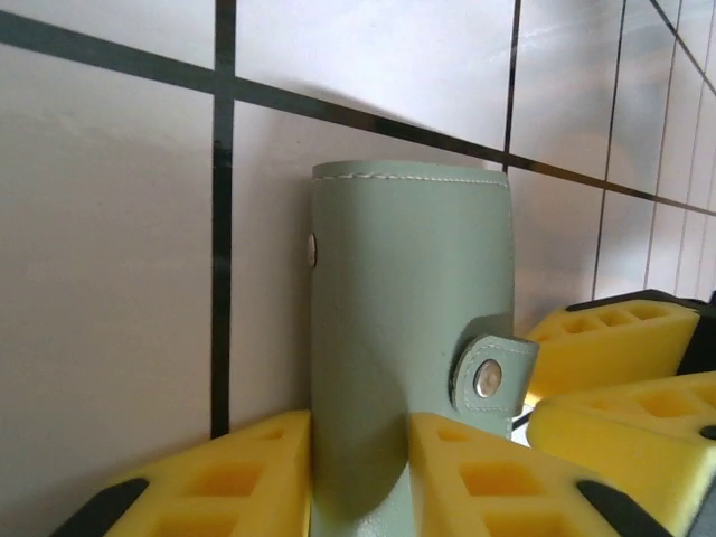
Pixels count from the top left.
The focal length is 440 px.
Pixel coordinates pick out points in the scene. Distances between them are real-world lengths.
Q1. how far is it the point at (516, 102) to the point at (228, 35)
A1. 103mm.

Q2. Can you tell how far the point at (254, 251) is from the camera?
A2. 84mm.

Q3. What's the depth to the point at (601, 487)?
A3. 62mm.

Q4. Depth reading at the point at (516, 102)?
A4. 145mm.

